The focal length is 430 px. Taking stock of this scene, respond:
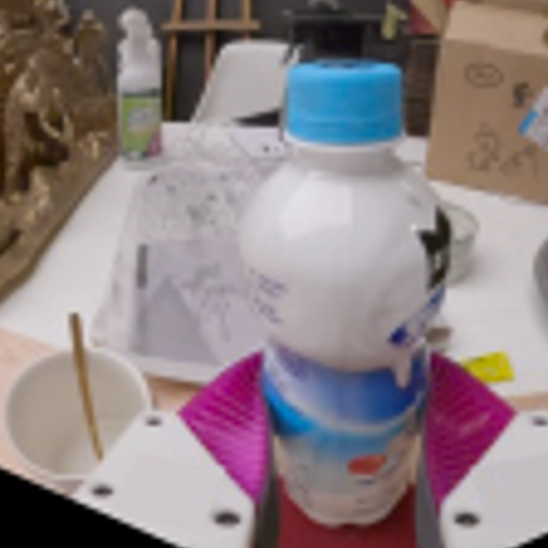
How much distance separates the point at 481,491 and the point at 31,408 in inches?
8.51

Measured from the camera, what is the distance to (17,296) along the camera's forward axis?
1.201 ft

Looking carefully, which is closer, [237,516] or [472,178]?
[237,516]

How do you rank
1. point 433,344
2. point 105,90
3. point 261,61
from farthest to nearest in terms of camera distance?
point 261,61 → point 105,90 → point 433,344

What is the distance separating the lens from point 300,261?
0.288 ft

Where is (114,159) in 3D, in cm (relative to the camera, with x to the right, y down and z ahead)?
(-26.7, -17.4, 65.1)

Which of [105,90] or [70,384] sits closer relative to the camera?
[70,384]

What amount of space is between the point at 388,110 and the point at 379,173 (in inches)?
0.56

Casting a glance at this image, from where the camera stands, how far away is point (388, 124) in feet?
0.273

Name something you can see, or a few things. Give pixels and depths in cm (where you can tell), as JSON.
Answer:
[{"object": "white table", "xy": [506, 261], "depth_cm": 41.9}, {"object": "clear glass vessel", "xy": [462, 251]}, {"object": "brown sculpture", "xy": [2, 124], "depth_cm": 42.9}, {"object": "small green-capped bottle", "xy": [139, 85], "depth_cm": 54.3}, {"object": "cardboard box", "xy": [530, 110], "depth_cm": 47.0}, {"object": "white plastic bottle", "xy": [344, 271], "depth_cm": 8.5}]

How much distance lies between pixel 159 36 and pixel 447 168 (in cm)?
200.7

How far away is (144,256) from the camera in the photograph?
41.0 cm

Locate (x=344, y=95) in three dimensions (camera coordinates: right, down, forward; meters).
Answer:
(0.014, -0.035, 0.079)

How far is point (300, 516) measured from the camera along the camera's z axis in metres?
0.214

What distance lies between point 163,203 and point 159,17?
1.994 metres

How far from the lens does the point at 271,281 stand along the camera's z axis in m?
0.093

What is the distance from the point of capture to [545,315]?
0.343 m

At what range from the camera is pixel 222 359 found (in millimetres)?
308
